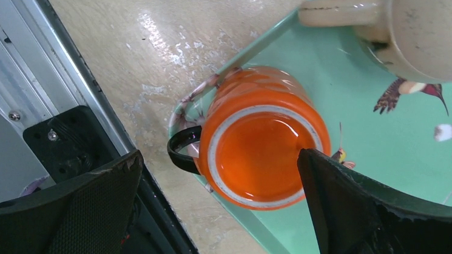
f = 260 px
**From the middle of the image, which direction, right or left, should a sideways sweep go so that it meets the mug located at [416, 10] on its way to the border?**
Right

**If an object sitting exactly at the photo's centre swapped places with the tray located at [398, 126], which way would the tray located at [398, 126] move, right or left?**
Left

